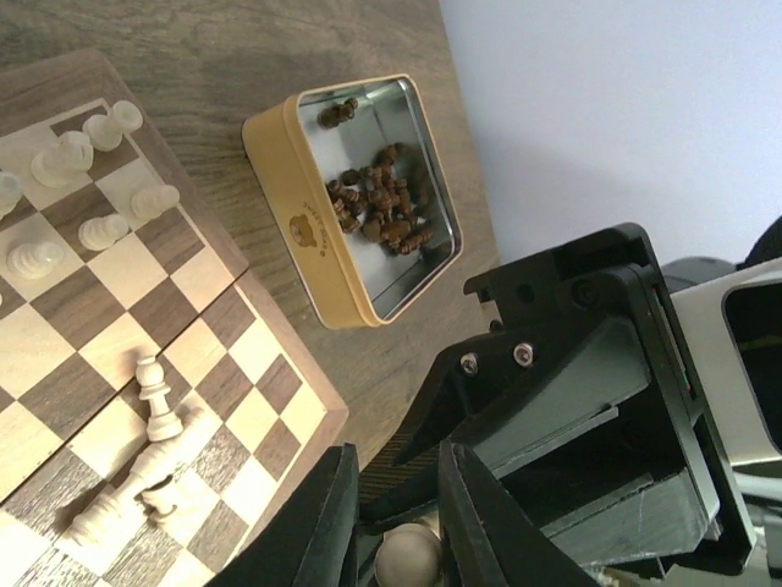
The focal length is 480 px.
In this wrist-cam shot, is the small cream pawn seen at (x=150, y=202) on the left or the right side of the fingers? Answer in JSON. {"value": "left"}
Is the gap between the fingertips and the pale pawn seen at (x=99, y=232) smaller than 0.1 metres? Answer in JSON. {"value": false}
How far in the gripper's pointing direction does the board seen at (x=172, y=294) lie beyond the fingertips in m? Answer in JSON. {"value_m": 0.172}
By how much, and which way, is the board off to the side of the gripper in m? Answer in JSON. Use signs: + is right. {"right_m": -0.126}
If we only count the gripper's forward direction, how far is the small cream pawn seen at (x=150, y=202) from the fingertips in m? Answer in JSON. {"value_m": 0.172}
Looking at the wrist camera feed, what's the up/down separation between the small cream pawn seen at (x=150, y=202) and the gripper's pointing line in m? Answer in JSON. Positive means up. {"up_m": 0.013}
